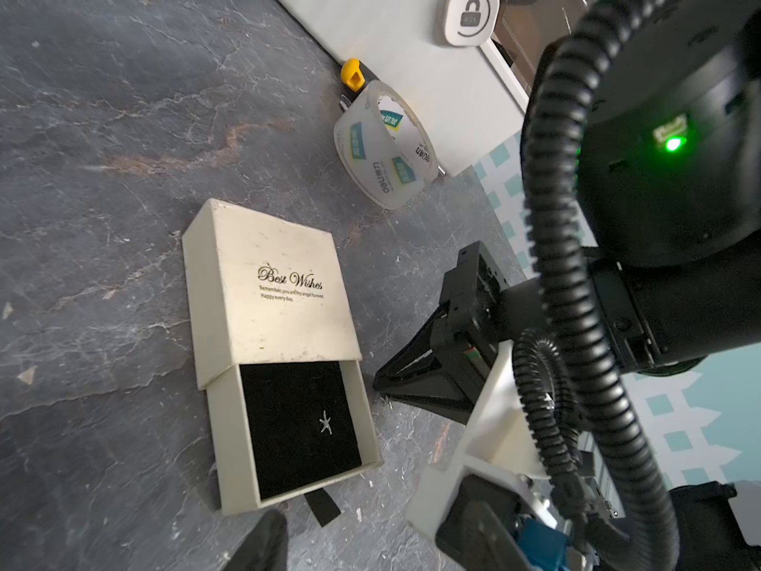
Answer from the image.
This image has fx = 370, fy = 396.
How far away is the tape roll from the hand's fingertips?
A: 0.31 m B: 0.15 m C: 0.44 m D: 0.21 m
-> A: 0.31 m
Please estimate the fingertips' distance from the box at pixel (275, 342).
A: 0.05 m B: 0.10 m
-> B: 0.10 m
